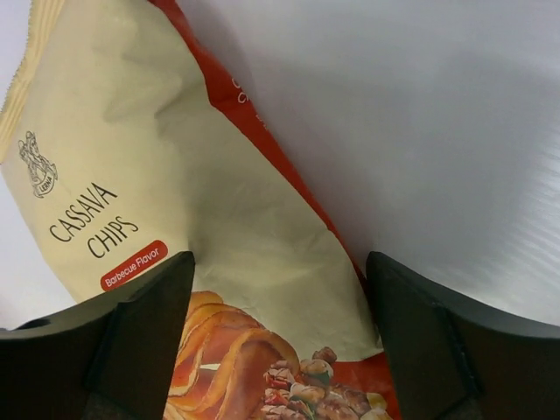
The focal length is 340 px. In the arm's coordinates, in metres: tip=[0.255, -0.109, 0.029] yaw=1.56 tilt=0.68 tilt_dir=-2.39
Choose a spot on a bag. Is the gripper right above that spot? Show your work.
Bag: at (141, 157)
Spot straight below the gripper: (279, 258)
Gap right in the image ≈ -0.046 m
Gap up in the image ≈ 0.046 m
Image right, in the arm's axes = (cos(yaw), sin(yaw)) = (cos(1.56), sin(1.56)) = (0.011, 1.000)
Image up, in the arm's axes = (-sin(yaw), cos(yaw)) = (-1.000, 0.011)
Move = gap right · image right + gap up · image up = -0.046 · (0.011, 1.000) + 0.046 · (-1.000, 0.011) = (-0.047, -0.045) m
New position = tip + move = (0.255, -0.109) + (-0.047, -0.045) = (0.208, -0.154) m
Distance to move = √((-0.047)² + (-0.045)²) = 0.065 m
Lined up (within 0.02 m)? 0.065 ≥ 0.02, so no
